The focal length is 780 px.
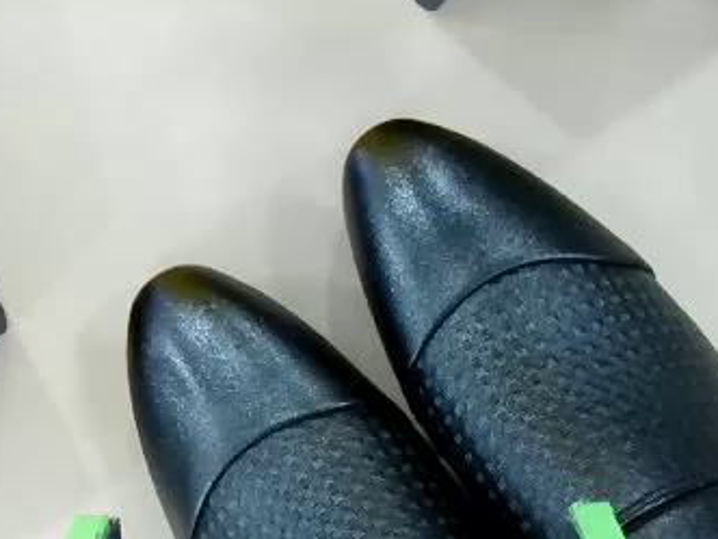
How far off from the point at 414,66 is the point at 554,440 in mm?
146

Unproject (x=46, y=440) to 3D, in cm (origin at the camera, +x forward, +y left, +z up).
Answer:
(26.0, 11.1, -6.0)

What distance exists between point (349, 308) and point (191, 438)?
0.233 ft

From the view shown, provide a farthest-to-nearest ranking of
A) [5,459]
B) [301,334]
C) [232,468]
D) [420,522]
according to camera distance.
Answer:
[5,459], [301,334], [232,468], [420,522]

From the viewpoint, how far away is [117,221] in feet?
0.89

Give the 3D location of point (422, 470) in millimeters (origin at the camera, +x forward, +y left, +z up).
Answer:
(202, -17, -53)

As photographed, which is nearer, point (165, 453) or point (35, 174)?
point (165, 453)

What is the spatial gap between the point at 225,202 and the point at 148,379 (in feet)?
0.24

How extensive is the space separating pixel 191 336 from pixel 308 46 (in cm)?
11.7

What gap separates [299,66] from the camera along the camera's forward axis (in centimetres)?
27.5

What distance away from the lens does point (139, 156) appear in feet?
0.90

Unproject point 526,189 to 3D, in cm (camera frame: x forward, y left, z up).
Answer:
(22.6, -4.9, 2.4)

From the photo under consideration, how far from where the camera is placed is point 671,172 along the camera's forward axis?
0.842 feet

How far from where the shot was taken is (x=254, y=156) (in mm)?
271

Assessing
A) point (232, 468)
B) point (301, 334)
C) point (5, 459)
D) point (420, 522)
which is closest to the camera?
point (420, 522)

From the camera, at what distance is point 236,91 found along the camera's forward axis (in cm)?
27.5

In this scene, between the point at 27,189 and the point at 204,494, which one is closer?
the point at 204,494

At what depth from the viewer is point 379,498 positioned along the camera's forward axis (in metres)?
0.19

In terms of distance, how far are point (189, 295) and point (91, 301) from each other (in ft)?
0.19

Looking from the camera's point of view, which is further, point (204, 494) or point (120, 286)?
point (120, 286)

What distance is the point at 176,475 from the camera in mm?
218

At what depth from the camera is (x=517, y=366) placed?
0.647ft

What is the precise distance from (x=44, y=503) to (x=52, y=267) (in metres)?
0.09
